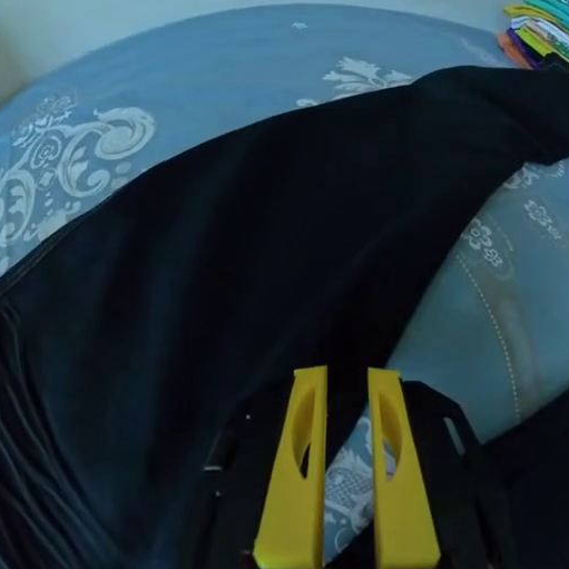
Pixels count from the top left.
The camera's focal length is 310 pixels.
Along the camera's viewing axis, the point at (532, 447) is 0.19 m out.
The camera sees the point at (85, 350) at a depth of 0.23 m.
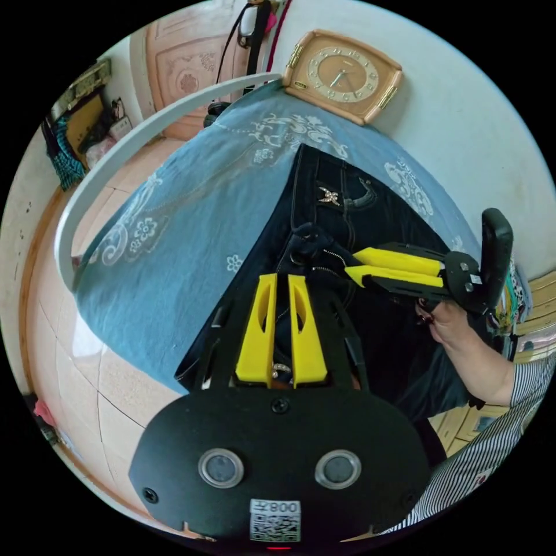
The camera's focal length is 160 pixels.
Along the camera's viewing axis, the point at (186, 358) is 0.22 m out.
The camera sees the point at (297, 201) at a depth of 0.33 m.
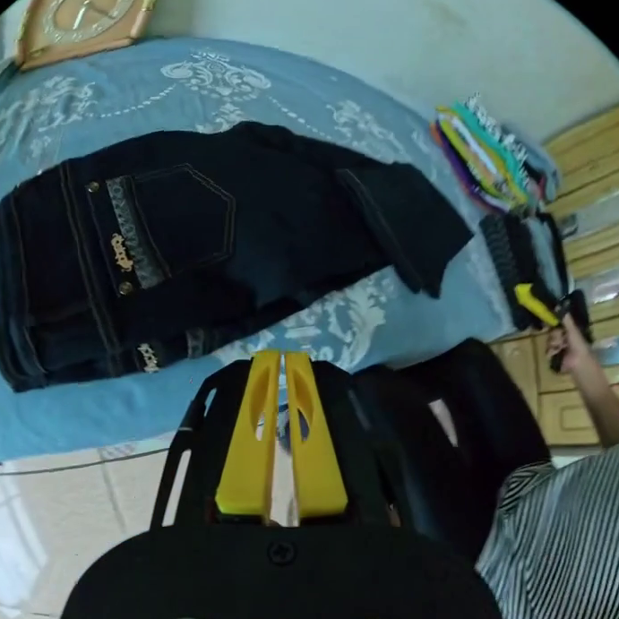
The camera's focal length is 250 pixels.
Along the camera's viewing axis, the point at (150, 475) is 0.71 m out.
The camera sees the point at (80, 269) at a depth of 0.24 m.
